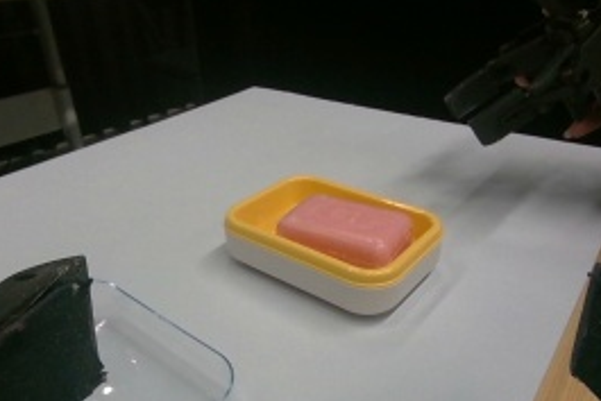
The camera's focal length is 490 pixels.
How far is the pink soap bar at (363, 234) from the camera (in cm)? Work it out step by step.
Actual span ≈ 7.9 cm
Opposite edges: (284, 216), (408, 245)
Span in the image = √((408 − 284)² + (245 − 216)²) = 127 px
Depth = focal length × actual span ÷ span in the image = 490 × 7.9 ÷ 127 = 30.5 cm
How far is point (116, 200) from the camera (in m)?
0.44
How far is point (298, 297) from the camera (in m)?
0.31
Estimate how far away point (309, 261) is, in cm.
29.0
